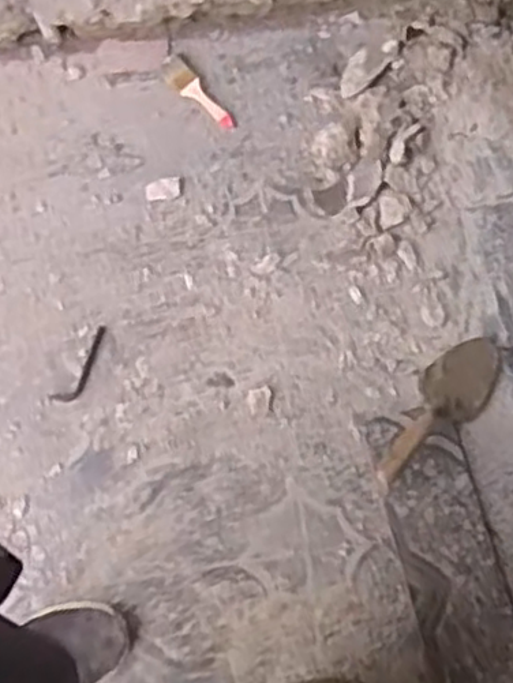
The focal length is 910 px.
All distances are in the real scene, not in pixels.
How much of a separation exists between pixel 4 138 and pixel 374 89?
61.2 cm

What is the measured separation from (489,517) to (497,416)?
0.144 m

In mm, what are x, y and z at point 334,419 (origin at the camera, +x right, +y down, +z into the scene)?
(116, 113, 1365)

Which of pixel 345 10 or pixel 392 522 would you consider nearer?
pixel 392 522

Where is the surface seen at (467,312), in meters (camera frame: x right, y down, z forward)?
(0.325, -0.044, 1.399)

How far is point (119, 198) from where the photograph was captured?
1464 mm

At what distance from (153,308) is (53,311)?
0.504ft

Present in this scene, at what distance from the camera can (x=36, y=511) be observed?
134.8 cm

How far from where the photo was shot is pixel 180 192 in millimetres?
1461

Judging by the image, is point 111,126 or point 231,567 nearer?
point 231,567

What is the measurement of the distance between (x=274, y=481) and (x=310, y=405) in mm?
122

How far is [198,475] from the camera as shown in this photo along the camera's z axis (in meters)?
1.359

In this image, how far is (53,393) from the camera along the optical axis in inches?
54.78

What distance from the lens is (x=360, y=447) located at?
4.418 ft

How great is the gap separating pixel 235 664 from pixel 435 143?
83.6cm

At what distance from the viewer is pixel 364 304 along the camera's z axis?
140.6 centimetres

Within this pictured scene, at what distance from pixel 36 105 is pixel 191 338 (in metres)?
0.481

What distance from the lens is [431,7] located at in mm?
1527

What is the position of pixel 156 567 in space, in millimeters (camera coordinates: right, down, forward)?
(-137, 311, 1322)

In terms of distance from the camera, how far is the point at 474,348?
1382 millimetres
